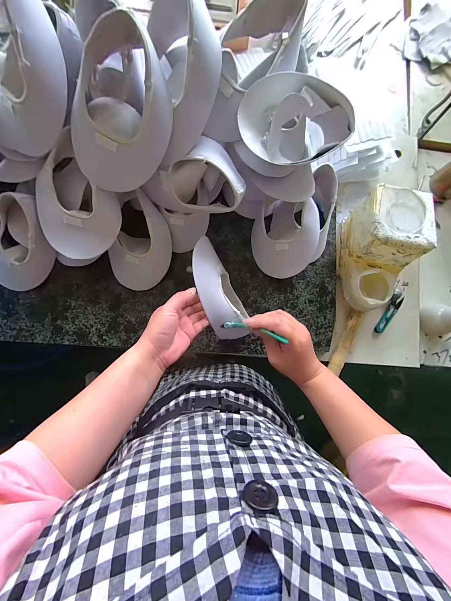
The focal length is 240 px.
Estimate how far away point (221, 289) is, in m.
0.398
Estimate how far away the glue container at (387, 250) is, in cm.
46.7
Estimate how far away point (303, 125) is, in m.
0.330
